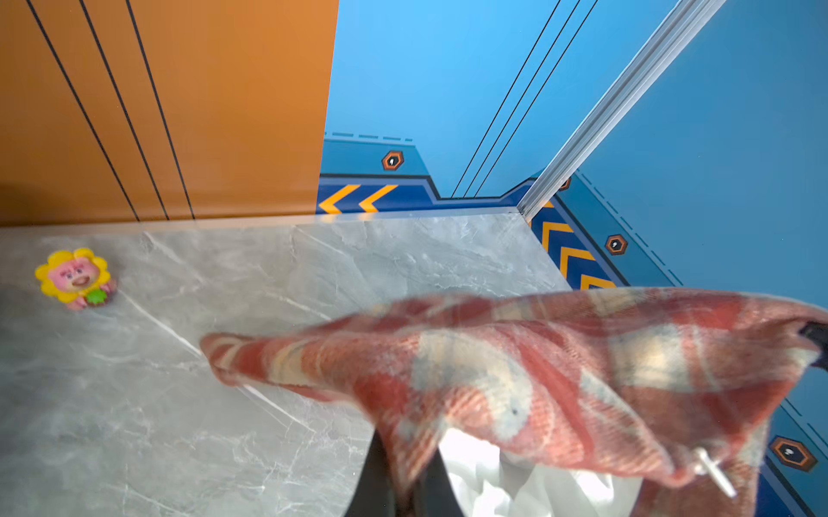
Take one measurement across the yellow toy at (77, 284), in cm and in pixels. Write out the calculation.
Physical size: about 6.6 cm
Opposite edges: (70, 251), (82, 309)
Size in the image = sqrt((82 - 70)^2 + (309 - 251)^2) = 59 px
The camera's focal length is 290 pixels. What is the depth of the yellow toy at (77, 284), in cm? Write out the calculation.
Depth = focal length * physical size / size in the image = 290 * 6.6 / 59 = 32.4 cm
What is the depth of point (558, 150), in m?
0.711
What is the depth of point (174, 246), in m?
0.439
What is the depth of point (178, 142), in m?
0.396
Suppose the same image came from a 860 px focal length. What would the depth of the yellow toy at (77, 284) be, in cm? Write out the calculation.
Depth = focal length * physical size / size in the image = 860 * 6.6 / 59 = 96.2 cm
